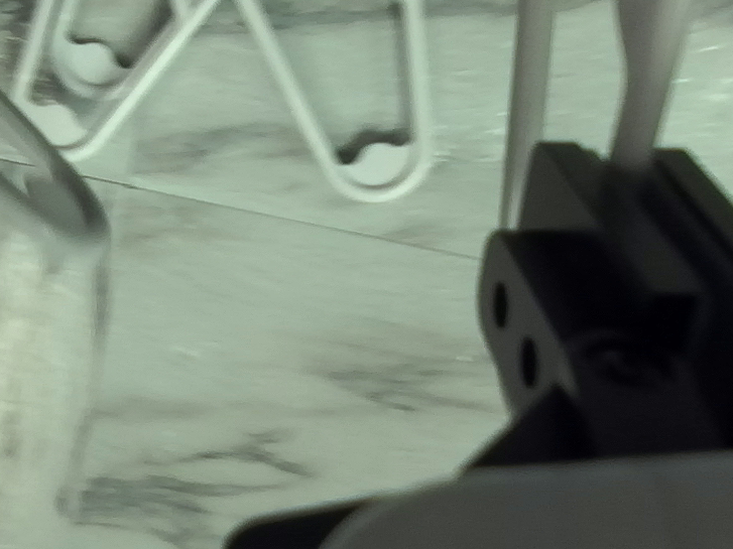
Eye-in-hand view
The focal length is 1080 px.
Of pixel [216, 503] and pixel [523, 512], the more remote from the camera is pixel [216, 503].
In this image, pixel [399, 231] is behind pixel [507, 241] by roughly 243 millimeters.
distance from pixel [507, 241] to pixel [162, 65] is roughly 252 millimeters
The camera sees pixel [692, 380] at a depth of 127 millimeters.
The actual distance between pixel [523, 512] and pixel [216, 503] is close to 345 millimeters.
